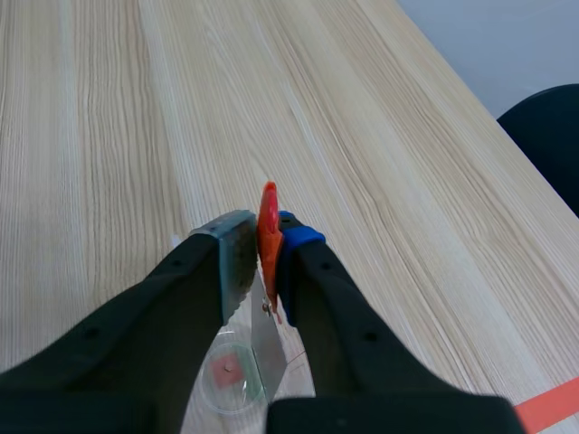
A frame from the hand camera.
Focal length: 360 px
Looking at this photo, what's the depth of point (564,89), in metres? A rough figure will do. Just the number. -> 0.40
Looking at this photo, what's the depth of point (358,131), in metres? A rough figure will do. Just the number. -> 0.40
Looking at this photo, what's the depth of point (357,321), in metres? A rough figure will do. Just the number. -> 0.07
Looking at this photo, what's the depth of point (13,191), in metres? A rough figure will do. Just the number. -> 0.30
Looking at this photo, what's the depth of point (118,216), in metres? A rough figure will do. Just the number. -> 0.30
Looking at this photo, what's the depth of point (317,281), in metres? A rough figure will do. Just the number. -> 0.08
